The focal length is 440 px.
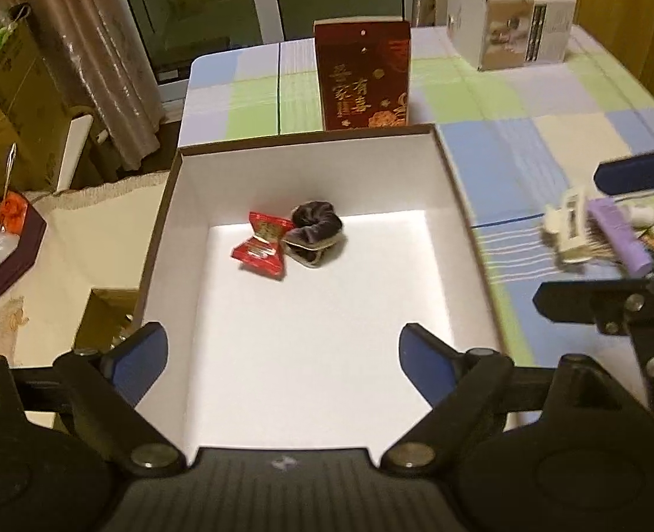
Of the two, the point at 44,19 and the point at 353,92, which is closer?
the point at 353,92

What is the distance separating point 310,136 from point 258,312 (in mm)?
174

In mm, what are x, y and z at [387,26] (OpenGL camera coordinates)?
(68, 247, -406)

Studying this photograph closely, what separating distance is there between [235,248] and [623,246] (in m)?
0.412

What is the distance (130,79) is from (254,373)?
5.077ft

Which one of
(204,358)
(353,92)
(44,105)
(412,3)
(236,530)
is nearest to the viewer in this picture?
(236,530)

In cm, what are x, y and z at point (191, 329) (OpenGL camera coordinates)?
(-12.6, -6.1, -39.4)

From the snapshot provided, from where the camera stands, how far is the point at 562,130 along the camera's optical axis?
0.545 meters

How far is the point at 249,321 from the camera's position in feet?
1.352

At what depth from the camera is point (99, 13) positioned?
1219 millimetres

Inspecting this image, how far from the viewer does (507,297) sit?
16.14 inches

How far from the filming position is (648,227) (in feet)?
1.430

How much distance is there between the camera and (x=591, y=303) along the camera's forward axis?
0.133m

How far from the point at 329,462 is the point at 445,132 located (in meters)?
0.556

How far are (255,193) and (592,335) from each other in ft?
1.235

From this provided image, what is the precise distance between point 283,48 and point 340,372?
584 millimetres

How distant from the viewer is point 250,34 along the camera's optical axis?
1.891 m

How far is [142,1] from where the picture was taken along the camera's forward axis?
1.964 m

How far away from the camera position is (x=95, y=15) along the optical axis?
120.8 cm

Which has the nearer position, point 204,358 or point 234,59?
point 204,358

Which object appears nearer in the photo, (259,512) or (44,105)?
(259,512)

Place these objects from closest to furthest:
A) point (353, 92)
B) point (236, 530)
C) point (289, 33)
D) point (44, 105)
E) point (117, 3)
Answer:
point (236, 530) → point (353, 92) → point (44, 105) → point (117, 3) → point (289, 33)

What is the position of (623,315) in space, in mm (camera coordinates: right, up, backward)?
(98, -19, -120)
